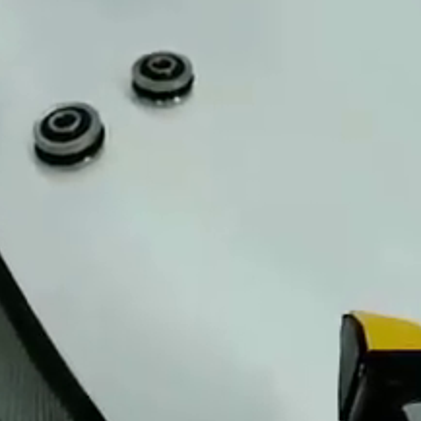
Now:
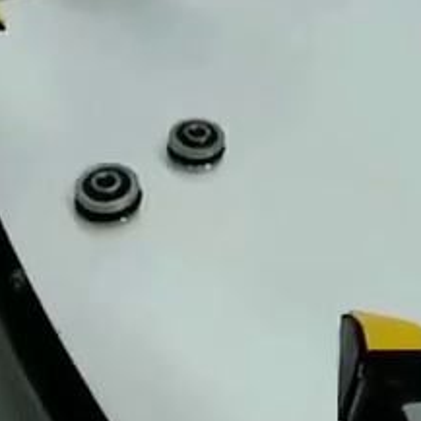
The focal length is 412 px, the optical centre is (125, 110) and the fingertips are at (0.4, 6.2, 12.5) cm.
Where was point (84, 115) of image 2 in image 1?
[48, 59]
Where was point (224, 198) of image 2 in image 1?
[192, 135]
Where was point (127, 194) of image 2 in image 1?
[88, 133]
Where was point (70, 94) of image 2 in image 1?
[32, 40]
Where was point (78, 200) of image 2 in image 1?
[37, 143]
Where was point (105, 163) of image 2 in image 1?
[65, 103]
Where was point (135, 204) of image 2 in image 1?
[98, 142]
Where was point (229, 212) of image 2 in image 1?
[198, 149]
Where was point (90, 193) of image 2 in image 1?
[48, 134]
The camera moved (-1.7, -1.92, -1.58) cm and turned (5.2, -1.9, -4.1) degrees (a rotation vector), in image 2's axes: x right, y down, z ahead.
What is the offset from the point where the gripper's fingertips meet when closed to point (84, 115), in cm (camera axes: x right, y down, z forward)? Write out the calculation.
In image 1: (48, 59)
Lens distortion: small
With the camera's turn undone = (48, 59) rotated by (-5.2, 1.9, 4.1) degrees = (65, 92)
Shift in y = 92 - 115 = -23 px
Pixels from centre = 92 - 110 = -18 px
Depth = (focal length · move down - pixels from centre · move ahead) / shift = (412 · (-1.92) - (-18) · (-1.58)) / (-23) = (-791.04 - 28.44) / (-23) = -819.48 / (-23) = 35.6 cm
Right of the camera = (x - centre x) · depth / focal length = (84 - 125) · 35.6 / 412 = -3.5 cm
Down from the camera = (y - centre y) · depth / focal length = (115 - 110) · 35.6 / 412 = 0.4 cm
From the fingertips = (right, down, depth) - fingertips = (-3.5, 0.4, 35.6) - (0.4, 6.2, 12.5) = (-3.9, -5.8, 23.1) cm
Would the fingertips close on that exact spot? no
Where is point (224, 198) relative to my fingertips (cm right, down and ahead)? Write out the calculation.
In image 1: (192, 135)
Lens distortion: too large to triangulate
Depth ≈ 26.5 cm
Right of the camera ≈ 6.6 cm
Down from the camera ≈ 5.9 cm
From the fingertips = (right, down, depth) - fingertips = (6.6, 5.9, 26.5) - (0.4, 6.2, 12.5) = (6.2, -0.3, 14.0) cm
Would the fingertips close on that exact spot? no
